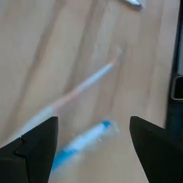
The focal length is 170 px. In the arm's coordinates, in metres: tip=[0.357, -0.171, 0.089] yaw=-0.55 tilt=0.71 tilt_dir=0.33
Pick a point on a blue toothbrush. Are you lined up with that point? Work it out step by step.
Blue toothbrush: pixel (84, 144)
Spot straight below the gripper: (49, 122)
Error right in the picture ~ 0.043 m
Error up in the picture ~ -0.026 m
Picture right, in the arm's axes = (cos(yaw), sin(yaw)) = (cos(-0.55), sin(-0.55)) = (0.853, -0.523)
Picture up, in the arm's axes = (-sin(yaw), cos(yaw)) = (0.523, 0.853)
Move = error right * picture right + error up * picture up = 0.043 * (0.853, -0.523) + (-0.026) * (0.523, 0.853) = (0.023, -0.045) m
Goal = tip + move = (0.357, -0.171) + (0.023, -0.045) = (0.380, -0.216) m
Length of the move = sqrt(0.023**2 + (-0.045)**2) = 0.051 m
Lined up (within 0.02 m)? 0.051 >= 0.02, so no
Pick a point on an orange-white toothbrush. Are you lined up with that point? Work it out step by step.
Orange-white toothbrush: pixel (76, 92)
Spot straight below the gripper: (49, 122)
Error right in the picture ~ 0.034 m
Error up in the picture ~ 0.036 m
Picture right, in the arm's axes = (cos(yaw), sin(yaw)) = (cos(-0.55), sin(-0.55)) = (0.853, -0.523)
Picture up, in the arm's axes = (-sin(yaw), cos(yaw)) = (0.523, 0.853)
Move = error right * picture right + error up * picture up = 0.034 * (0.853, -0.523) + 0.036 * (0.523, 0.853) = (0.048, 0.013) m
Goal = tip + move = (0.357, -0.171) + (0.048, 0.013) = (0.405, -0.158) m
Length of the move = sqrt(0.048**2 + 0.013**2) = 0.050 m
Lined up (within 0.02 m)? 0.050 >= 0.02, so no
